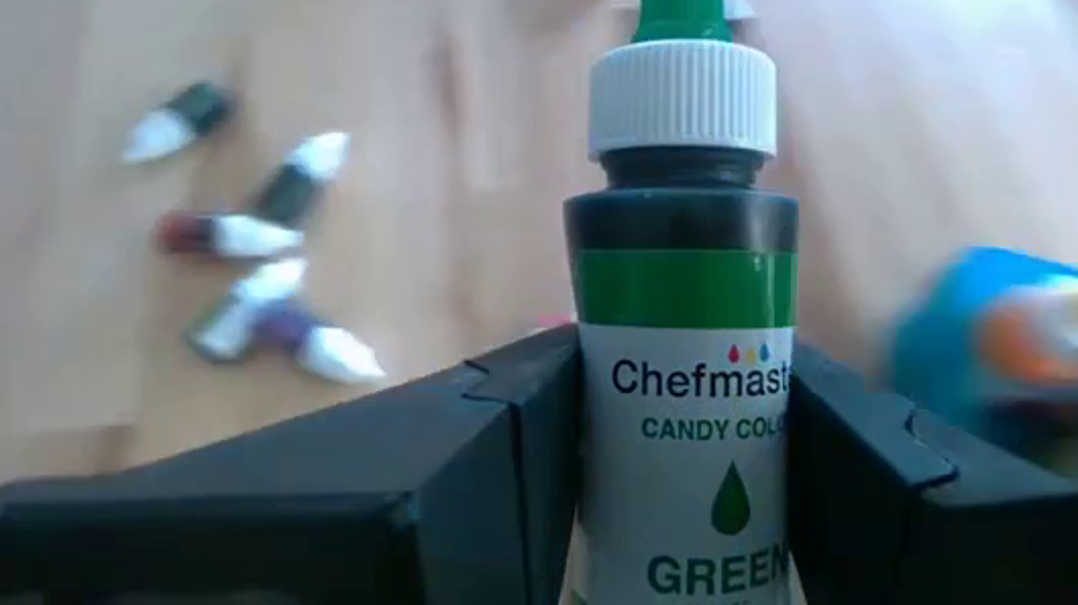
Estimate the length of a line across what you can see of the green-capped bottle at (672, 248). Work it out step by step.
Real size ≈ 3.1 cm
Opposite edges: (569, 248), (795, 248)
Size in the image = 795 − 569 = 226 px
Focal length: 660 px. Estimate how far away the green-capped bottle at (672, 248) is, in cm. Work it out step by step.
Distance = focal length × real size / size in the image = 660 × 3.1 / 226 = 9.1 cm
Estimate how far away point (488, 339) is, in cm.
28.3
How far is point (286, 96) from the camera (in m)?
0.316
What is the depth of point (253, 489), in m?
0.044
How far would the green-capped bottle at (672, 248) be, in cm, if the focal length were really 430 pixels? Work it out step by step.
Distance = focal length × real size / size in the image = 430 × 3.1 / 226 = 5.9 cm
